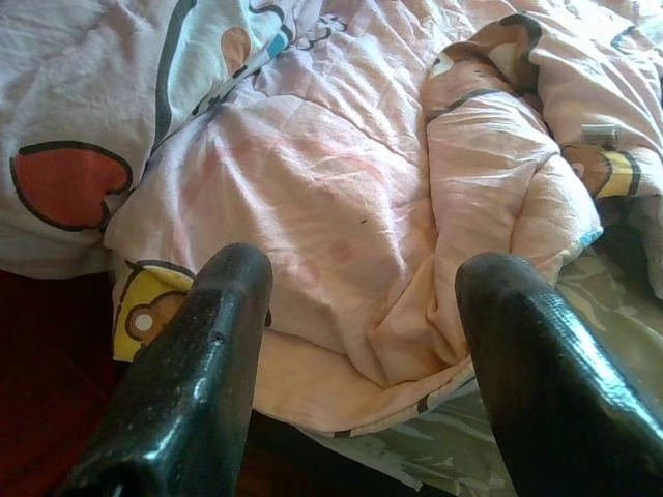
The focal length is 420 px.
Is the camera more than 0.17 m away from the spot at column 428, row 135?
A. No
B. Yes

B

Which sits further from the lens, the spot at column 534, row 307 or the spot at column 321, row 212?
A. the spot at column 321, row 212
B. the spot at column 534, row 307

A

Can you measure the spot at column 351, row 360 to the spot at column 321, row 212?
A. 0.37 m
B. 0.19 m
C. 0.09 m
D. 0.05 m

C

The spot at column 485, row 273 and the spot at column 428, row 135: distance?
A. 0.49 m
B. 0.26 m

B

